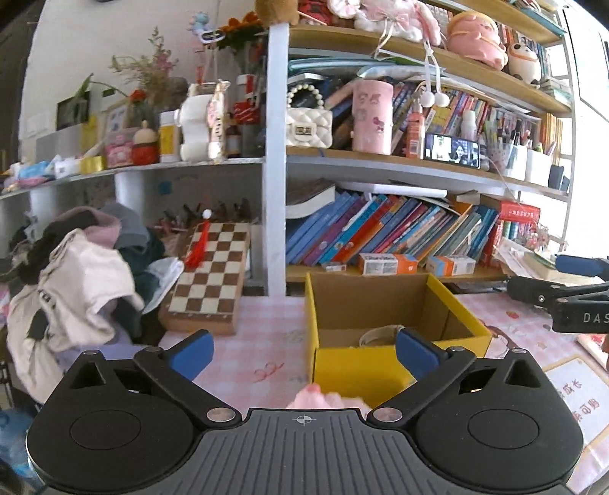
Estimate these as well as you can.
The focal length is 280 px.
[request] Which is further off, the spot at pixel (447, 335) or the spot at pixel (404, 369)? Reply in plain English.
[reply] the spot at pixel (447, 335)
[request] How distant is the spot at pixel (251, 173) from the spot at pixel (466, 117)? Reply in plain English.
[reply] Looks like 63.9 cm.
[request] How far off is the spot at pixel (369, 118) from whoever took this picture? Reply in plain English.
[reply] Roughly 52.3 cm.
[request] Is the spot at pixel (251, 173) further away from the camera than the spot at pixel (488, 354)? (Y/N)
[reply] Y.
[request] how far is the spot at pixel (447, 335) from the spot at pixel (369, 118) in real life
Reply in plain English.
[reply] It's about 44.3 cm.
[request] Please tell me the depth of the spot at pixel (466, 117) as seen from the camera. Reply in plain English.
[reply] Roughly 58.0 cm.
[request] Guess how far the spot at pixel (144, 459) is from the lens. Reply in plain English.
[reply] Close to 4.0 cm.
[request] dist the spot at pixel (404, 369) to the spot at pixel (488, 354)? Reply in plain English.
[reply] Roughly 26.5 cm in a straight line.
